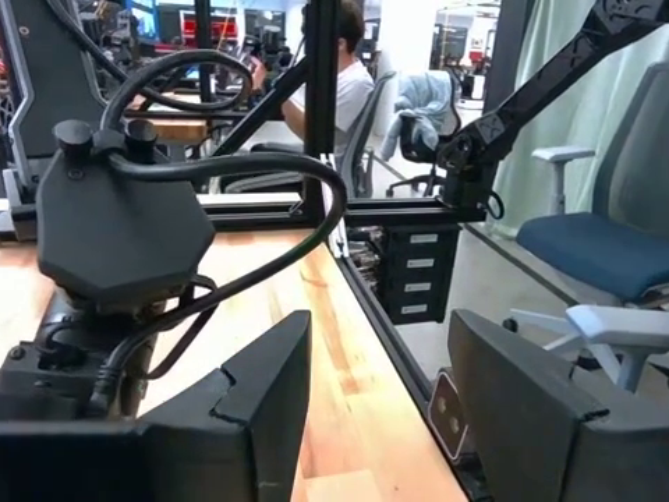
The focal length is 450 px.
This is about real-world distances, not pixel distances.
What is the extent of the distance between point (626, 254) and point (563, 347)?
429 mm

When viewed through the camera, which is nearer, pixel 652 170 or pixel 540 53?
pixel 652 170

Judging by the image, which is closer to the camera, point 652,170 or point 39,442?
point 39,442

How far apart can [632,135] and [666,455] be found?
1.90m

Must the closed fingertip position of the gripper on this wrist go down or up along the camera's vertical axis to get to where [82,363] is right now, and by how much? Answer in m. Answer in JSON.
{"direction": "down", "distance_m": 0.028}

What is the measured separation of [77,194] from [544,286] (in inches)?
101.65

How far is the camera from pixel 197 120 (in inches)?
58.60

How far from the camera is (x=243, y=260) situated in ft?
1.86

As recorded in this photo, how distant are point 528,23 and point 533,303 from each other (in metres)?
1.63

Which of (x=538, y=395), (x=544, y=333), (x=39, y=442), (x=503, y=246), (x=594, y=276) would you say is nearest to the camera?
(x=39, y=442)

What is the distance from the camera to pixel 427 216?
0.72 m

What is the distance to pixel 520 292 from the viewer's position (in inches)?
92.76

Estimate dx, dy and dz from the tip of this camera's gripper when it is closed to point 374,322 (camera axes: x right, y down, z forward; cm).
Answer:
(2.7, 5.2, 33.9)

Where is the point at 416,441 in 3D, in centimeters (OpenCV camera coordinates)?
(5.7, 13.2, 31.1)

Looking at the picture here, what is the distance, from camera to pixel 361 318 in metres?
0.45

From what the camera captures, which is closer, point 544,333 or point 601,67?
point 544,333

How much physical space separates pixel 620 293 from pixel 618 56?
5.233 ft

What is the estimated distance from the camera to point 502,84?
2783 mm

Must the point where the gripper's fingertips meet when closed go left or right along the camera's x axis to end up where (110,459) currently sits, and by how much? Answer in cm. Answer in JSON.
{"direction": "left", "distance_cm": 3.1}

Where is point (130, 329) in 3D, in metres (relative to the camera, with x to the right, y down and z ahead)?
(-0.089, 0.034, 0.197)

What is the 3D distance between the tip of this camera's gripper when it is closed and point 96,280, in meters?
0.12

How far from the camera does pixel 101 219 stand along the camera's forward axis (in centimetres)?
17.9

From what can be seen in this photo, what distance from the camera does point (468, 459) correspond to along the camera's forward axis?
280 mm

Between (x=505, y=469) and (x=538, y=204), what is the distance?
2974 millimetres

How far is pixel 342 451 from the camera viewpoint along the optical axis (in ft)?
0.99

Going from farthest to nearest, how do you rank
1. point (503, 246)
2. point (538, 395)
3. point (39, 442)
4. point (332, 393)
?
point (503, 246) > point (332, 393) > point (538, 395) > point (39, 442)

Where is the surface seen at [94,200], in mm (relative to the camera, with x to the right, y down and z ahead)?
(-95, -20, 181)
